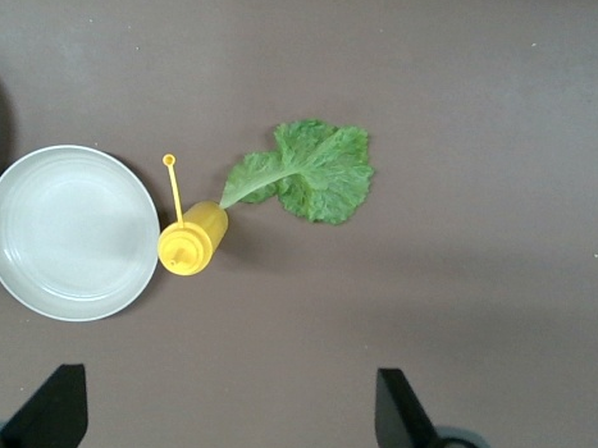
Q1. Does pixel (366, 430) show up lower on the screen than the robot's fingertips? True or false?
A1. true

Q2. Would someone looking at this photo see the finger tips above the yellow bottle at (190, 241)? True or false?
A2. false

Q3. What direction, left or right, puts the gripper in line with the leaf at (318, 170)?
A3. right

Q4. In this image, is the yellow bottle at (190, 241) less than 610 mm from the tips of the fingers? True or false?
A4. true

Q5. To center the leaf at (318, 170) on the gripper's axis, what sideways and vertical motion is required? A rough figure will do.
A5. right by 7 cm; up by 5 cm

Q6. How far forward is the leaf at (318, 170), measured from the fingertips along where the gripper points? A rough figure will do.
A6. 38 cm

